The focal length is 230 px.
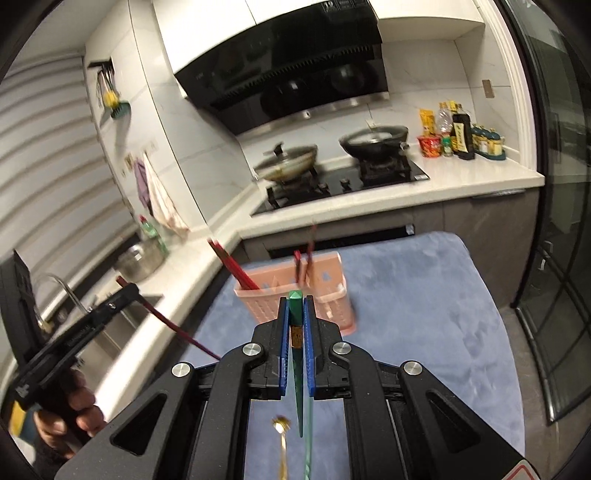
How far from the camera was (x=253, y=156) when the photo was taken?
1320 millimetres

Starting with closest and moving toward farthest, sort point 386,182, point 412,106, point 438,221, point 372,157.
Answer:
1. point 438,221
2. point 386,182
3. point 372,157
4. point 412,106

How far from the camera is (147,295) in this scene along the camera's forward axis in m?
0.690

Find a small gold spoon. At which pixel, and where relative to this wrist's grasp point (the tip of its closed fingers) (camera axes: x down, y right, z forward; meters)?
[282,439], offset (0.263, -0.025, 0.135)

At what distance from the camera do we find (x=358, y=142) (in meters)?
0.837

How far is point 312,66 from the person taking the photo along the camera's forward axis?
0.784m

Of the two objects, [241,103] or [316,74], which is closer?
[316,74]

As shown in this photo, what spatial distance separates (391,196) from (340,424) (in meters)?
0.671

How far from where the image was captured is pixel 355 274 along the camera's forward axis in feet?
1.765

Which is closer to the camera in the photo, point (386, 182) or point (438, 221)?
point (438, 221)

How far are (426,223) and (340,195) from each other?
13.59 inches

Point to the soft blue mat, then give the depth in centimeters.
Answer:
(425, 314), 37.2 centimeters

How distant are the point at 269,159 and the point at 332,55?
1.915 ft

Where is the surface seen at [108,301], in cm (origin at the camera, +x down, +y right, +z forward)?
(4.9, -17.3, 15.3)

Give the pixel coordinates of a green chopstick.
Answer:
(296,325)

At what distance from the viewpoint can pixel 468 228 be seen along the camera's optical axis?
0.692m

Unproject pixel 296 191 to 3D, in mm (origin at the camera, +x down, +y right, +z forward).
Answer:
(-267, -1, 1045)

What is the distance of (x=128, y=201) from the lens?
0.976 metres

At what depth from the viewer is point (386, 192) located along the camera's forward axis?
75.2 centimetres

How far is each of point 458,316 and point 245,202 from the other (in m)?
1.136
